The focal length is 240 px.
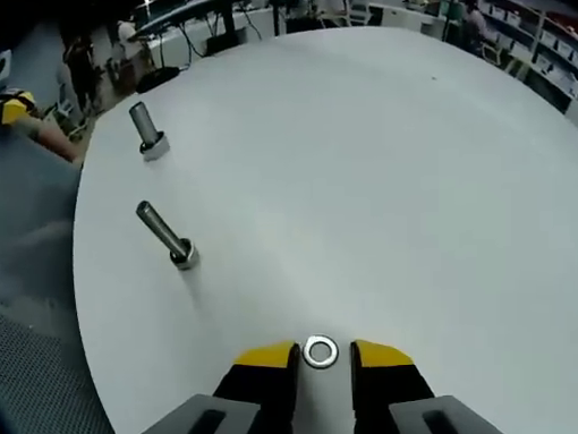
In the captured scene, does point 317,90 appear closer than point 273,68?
Yes

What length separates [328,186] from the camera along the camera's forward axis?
0.189 m

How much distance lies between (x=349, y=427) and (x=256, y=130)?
0.882 feet

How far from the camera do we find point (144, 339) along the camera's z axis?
130 millimetres

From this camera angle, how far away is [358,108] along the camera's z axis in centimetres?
26.1

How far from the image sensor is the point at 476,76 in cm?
38.4

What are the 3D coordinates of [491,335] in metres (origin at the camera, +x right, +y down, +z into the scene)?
(0.133, 0.077, 0.101)

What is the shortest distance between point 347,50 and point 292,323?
54.8 centimetres

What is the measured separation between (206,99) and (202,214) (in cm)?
23.6

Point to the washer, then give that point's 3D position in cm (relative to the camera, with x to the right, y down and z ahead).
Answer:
[321,351], at (1.7, 7.4, 11.7)

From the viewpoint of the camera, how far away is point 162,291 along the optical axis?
150 mm

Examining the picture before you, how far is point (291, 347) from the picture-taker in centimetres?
9.6

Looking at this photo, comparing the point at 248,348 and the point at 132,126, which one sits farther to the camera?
the point at 132,126

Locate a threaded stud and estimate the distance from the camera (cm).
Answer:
(166,236), 13.0 cm

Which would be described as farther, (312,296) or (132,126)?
(132,126)

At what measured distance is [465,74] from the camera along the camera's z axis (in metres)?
0.381

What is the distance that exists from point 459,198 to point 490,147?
13.0cm

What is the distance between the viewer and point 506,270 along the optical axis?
0.411ft

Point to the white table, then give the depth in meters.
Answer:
[410, 170], 0.192 meters

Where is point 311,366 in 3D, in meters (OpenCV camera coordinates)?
(0.011, 0.081, 0.113)
